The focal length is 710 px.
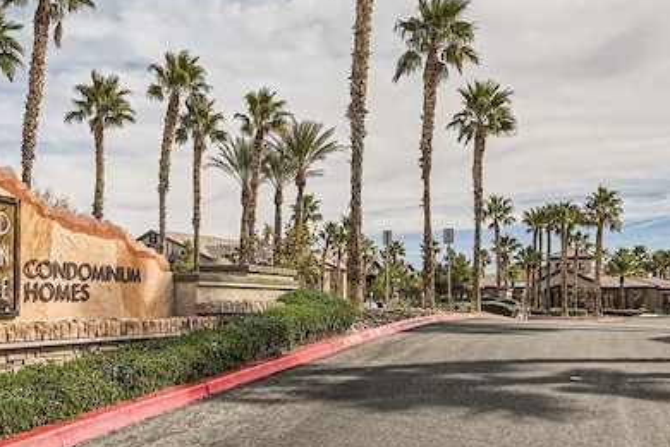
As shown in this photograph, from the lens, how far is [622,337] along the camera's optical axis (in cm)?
1910

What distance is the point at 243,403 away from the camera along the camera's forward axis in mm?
10102

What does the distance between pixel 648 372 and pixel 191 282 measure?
8502mm

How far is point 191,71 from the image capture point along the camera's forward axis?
41.6m

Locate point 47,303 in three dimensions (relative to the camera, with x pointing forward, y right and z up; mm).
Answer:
(10843, -4482, -1249)

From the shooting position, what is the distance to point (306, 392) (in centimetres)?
1088

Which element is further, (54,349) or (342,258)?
(342,258)

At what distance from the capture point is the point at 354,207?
2373 cm

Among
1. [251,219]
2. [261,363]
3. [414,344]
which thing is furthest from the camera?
[251,219]

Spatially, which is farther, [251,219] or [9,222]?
[251,219]

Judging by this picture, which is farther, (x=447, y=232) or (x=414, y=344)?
(x=447, y=232)

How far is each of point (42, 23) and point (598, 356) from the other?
24812 millimetres

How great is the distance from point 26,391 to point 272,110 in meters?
36.3

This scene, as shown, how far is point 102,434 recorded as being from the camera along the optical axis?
8.22 metres

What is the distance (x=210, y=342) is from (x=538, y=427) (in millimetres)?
5392

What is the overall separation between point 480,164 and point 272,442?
36.1 metres

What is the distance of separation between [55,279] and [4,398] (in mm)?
3727

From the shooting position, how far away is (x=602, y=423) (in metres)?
9.02

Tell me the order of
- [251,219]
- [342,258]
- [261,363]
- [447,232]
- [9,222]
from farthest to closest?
[342,258] → [251,219] → [447,232] → [261,363] → [9,222]

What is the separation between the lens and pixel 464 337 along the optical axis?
18266 millimetres

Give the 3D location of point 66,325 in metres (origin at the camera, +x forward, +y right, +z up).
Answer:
(10.63, -4.09, -1.56)

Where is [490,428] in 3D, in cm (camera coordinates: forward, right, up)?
(863, 178, -237)

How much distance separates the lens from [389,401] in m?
10.2
